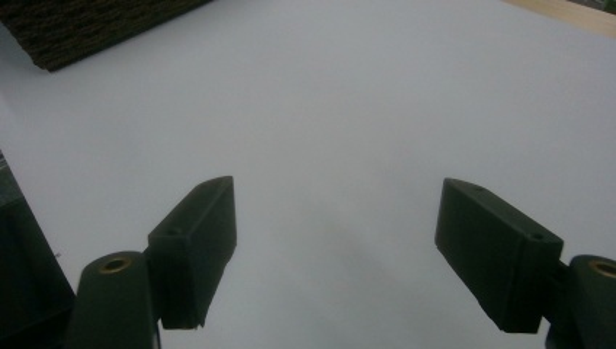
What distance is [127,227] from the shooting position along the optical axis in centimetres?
21.7

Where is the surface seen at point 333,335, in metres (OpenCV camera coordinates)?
(0.014, 0.089, 0.175)

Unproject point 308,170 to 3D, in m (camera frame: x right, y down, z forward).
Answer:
(0.001, -0.003, 0.239)

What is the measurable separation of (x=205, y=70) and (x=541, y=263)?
1.035 feet

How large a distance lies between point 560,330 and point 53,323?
23.8cm

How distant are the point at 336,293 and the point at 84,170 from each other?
215 mm

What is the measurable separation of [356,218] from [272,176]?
7.0 cm

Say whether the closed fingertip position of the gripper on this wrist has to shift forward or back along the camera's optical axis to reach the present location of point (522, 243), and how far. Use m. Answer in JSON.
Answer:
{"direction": "back", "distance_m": 0.045}

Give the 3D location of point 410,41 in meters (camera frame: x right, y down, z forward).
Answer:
(0.107, -0.139, 0.328)

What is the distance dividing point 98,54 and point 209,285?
36.5 cm

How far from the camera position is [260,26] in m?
0.36

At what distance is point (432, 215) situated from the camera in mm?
213

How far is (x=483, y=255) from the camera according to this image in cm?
7.9

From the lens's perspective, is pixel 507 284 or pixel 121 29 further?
pixel 121 29

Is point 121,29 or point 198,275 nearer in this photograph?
point 198,275

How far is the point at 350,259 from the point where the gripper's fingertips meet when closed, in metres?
0.10

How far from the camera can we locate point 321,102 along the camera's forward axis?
0.28m

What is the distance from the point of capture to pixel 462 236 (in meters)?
0.09

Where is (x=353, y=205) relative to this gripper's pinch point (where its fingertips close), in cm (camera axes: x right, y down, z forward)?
(2.3, 1.5, 10.8)

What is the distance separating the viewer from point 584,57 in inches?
11.88

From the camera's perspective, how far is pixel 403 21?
351mm

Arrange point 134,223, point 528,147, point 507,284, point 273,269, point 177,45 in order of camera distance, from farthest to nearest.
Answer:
1. point 177,45
2. point 528,147
3. point 134,223
4. point 273,269
5. point 507,284

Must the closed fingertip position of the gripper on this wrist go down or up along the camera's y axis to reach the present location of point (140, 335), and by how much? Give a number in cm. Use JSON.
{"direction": "down", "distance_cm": 1.8}

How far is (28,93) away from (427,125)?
0.37 meters

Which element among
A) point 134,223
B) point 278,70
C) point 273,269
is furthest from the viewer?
point 278,70

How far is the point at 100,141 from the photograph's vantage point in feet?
0.87
